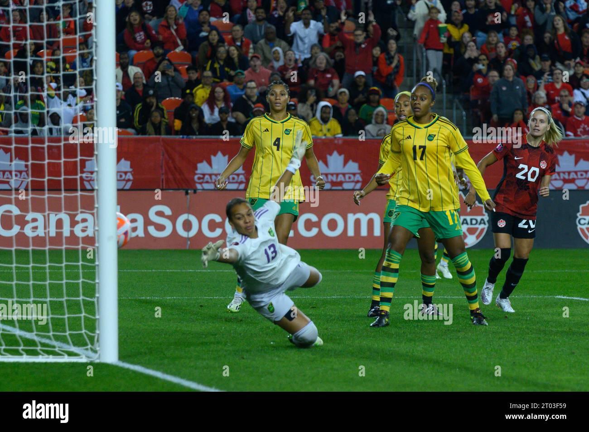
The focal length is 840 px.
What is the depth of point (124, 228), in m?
6.891
